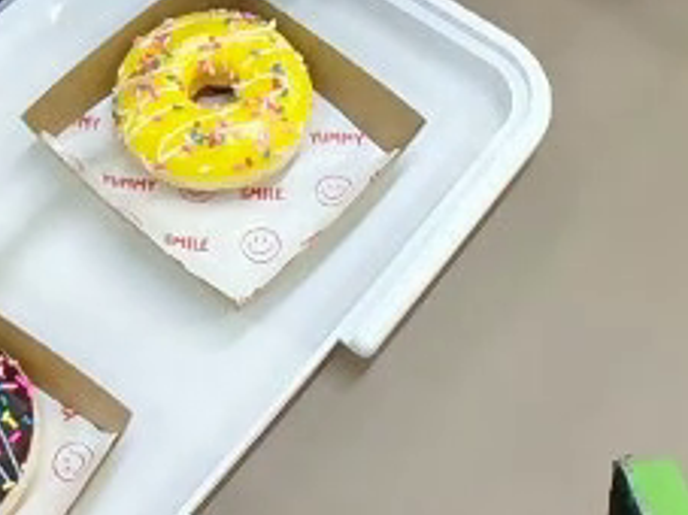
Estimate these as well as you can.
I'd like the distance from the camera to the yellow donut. 19.3 inches.
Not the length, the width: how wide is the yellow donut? 3.5 inches.
